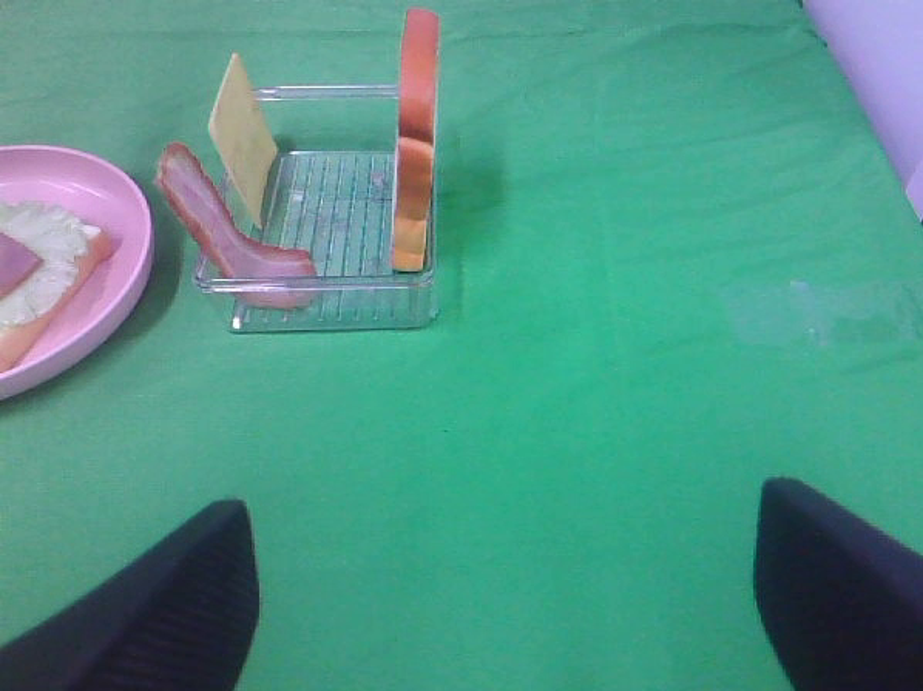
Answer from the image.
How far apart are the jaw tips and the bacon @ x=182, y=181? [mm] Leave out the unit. 349
